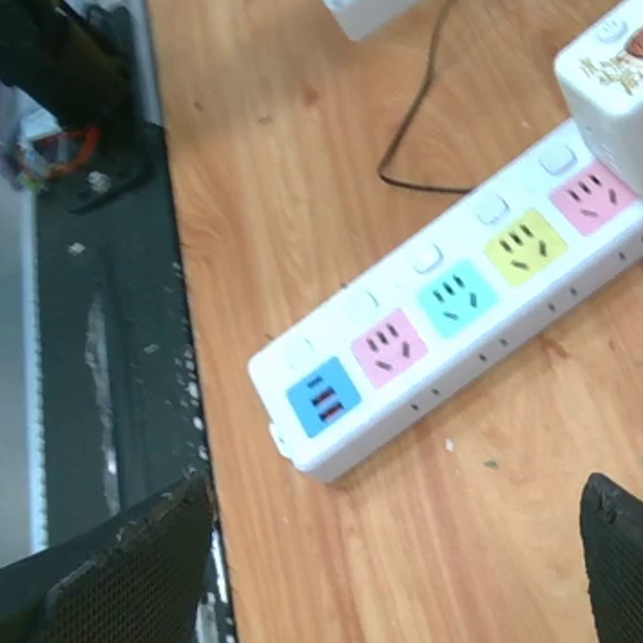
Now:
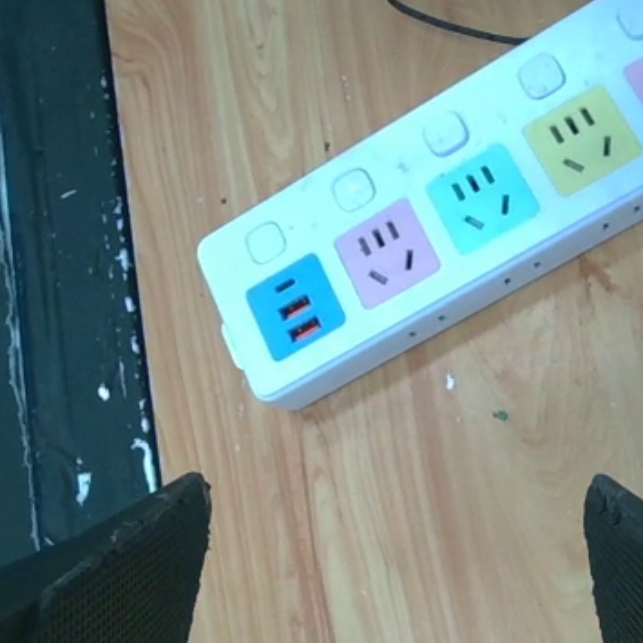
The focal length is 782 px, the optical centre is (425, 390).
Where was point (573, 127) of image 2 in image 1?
[517, 240]
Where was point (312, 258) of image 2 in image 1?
[334, 359]
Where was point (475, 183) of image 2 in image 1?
[450, 289]
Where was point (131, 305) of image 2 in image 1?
[199, 423]
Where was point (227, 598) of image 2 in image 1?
out of view
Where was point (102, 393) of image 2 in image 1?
hidden
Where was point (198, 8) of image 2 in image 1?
[244, 204]
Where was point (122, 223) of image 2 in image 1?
[191, 364]
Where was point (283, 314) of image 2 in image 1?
[314, 403]
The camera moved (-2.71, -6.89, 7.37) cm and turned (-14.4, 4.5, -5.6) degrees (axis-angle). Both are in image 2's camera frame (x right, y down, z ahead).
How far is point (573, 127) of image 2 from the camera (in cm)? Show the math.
Match in image 1: (517, 240)
Lens distortion: small
With the camera's turn undone = (517, 240) rotated by (14.4, -4.5, 5.6) degrees = (485, 31)
Disparity in y = 31 - 127 = -96 px
Pixels from centre = 31 - 390 = -359 px
Depth = (focal length * move down - pixels from centre * move ahead) / disparity = (782 * (-6.89) - (-359) * 7.37) / (-96) = (-5387.98 - (-2645.83)) / (-96) = -2742.15 / (-96) = 28.6 cm
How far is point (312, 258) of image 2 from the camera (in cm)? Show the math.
Match in image 1: (334, 359)
Lens distortion: small
With the camera's turn undone = (334, 359) rotated by (14.4, -4.5, 5.6) degrees = (279, 142)
Disparity in y = 142 - 258 = -116 px
Pixels from centre = 142 - 390 = -248 px
Depth = (focal length * move down - pixels from centre * move ahead) / disparity = (782 * (-6.89) - (-248) * 7.37) / (-116) = (-5387.98 - (-1827.76)) / (-116) = -3560.22 / (-116) = 30.7 cm
